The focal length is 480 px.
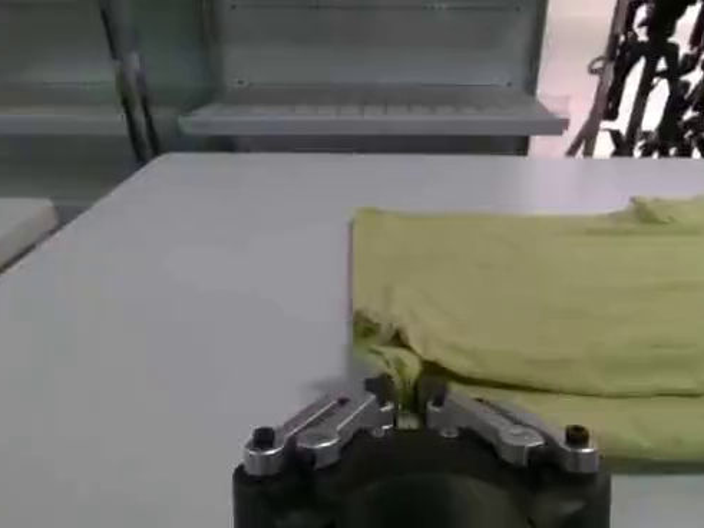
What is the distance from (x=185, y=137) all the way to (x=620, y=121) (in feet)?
3.90

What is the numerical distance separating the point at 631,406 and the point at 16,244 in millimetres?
514

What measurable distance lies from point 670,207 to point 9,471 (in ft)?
1.85

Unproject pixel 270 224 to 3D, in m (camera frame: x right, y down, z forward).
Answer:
(-0.079, -0.038, 0.465)

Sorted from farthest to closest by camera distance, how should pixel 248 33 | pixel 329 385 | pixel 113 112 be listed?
pixel 248 33 → pixel 113 112 → pixel 329 385

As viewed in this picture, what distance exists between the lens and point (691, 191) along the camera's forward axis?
1.705 ft

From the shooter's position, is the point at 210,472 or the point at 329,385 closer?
the point at 210,472

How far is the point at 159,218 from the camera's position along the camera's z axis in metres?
0.48

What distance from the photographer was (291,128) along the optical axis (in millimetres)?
1097

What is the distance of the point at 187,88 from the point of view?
1187 millimetres

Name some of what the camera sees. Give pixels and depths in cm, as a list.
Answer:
- T-shirt [590,303]: 33.0 cm

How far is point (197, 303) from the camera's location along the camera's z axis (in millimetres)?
350

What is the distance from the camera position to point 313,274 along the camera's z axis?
0.38 m

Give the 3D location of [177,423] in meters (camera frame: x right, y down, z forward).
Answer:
(-0.092, 0.084, 0.252)

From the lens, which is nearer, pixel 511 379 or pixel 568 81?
pixel 511 379

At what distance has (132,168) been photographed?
4.957 feet

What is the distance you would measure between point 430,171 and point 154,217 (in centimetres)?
32.2

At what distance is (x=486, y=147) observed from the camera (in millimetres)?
1425
